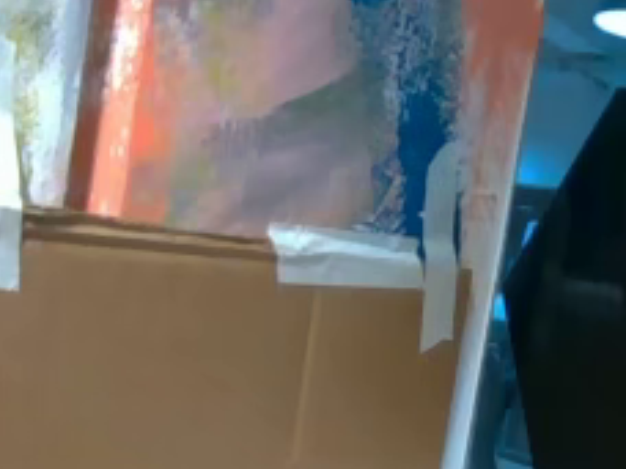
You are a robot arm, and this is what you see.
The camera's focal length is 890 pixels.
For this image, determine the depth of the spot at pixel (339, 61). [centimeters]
73.1cm.
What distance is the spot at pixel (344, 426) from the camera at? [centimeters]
76.7cm.
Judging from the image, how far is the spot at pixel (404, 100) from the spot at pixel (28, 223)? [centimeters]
35.7cm.
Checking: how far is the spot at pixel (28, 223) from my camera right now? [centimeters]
55.5cm.
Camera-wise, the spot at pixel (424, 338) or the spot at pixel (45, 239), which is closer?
The spot at pixel (45, 239).
